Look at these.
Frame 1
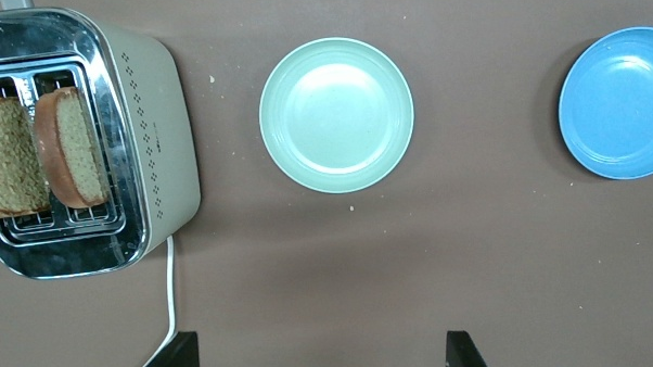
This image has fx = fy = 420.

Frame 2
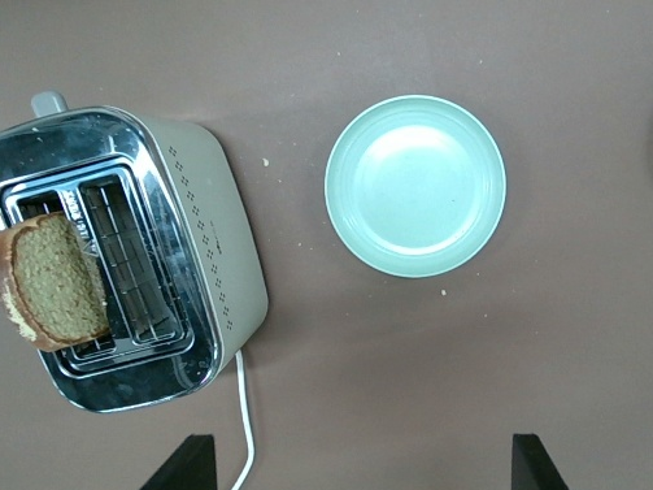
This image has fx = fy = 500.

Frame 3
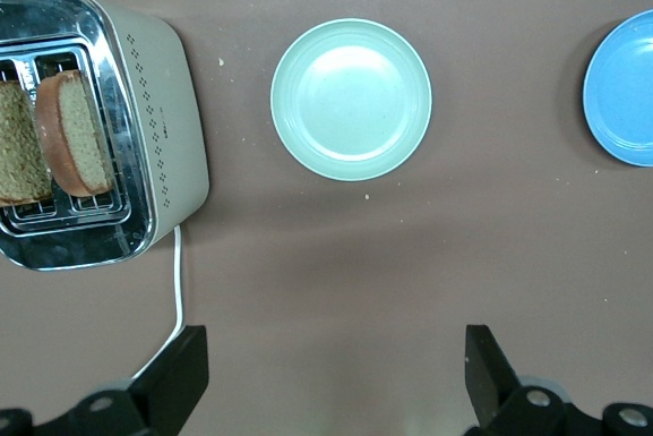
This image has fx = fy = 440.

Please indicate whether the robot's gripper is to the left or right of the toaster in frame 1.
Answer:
Right
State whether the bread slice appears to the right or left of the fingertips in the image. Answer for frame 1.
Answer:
Left
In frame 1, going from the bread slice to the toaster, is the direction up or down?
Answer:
Up
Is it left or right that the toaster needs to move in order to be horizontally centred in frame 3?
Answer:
Right
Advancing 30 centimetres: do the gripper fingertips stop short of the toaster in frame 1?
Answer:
No
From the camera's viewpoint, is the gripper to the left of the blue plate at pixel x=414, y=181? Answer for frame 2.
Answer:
Yes
